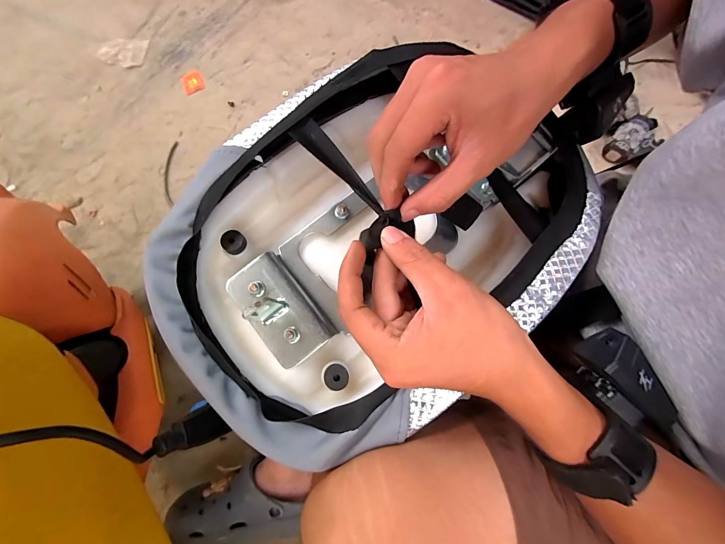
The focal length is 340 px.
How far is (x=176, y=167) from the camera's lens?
0.820m

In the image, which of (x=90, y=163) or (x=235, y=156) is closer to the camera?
(x=235, y=156)

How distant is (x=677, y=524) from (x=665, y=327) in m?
0.126

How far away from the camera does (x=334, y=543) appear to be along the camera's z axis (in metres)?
0.203

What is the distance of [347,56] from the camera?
910 millimetres

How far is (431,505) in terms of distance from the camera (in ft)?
0.681

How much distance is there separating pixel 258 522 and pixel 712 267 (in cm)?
60.8

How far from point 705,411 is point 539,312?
0.433ft

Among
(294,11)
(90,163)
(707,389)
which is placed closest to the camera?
(707,389)

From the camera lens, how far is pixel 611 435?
0.635 feet

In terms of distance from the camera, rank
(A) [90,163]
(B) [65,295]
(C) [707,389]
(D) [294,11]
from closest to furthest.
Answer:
(C) [707,389]
(B) [65,295]
(A) [90,163]
(D) [294,11]

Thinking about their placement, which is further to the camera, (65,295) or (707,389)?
(65,295)

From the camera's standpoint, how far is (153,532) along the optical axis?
1.351 ft

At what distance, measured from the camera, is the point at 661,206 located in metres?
0.233

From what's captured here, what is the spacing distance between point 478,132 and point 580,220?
133 millimetres

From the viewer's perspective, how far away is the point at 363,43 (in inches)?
36.59

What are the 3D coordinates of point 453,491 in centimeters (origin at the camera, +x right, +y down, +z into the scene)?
(5.9, 14.1, 21.7)

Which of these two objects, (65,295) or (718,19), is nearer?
(718,19)

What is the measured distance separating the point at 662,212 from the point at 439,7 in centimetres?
102.3

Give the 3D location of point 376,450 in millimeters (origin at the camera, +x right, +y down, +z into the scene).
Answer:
(10, 130, 245)

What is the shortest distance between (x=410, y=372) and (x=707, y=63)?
294 millimetres

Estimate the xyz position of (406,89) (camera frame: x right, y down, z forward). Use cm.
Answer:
(2.7, -11.0, 20.3)

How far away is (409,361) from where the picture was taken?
0.605 feet
